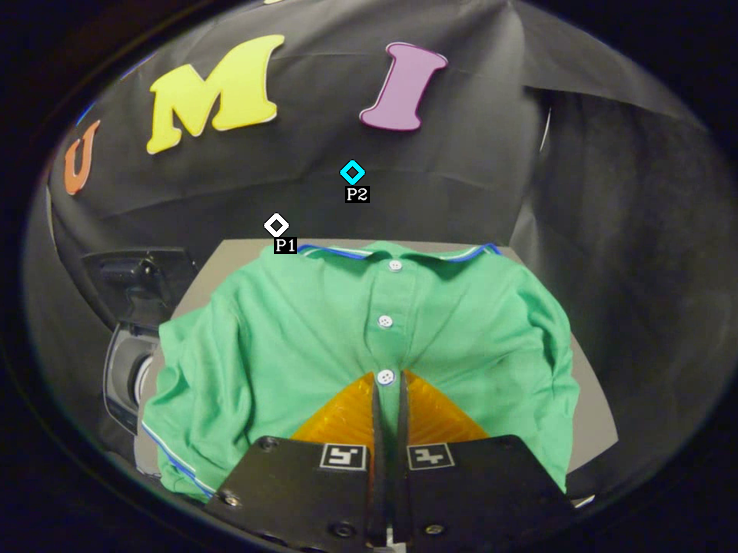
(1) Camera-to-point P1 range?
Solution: 61.6 centimeters
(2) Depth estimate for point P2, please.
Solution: 53.9 centimeters
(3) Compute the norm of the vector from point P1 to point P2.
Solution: 25.3 centimeters
